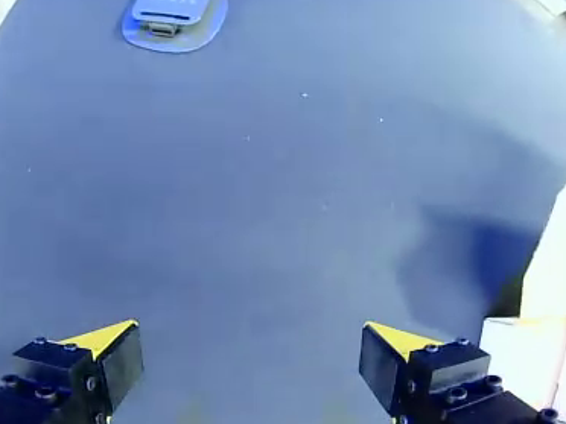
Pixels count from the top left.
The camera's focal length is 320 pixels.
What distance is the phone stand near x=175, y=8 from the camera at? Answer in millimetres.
It's 200 millimetres away.
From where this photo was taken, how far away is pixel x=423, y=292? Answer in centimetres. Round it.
I'd say 22 centimetres.
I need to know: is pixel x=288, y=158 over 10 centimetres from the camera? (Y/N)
Y
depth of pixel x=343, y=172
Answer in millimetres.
Roughly 223 millimetres.
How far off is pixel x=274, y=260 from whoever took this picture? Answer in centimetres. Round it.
Somewhere near 21 centimetres.
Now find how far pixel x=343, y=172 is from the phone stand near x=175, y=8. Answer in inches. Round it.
roughly 7 inches
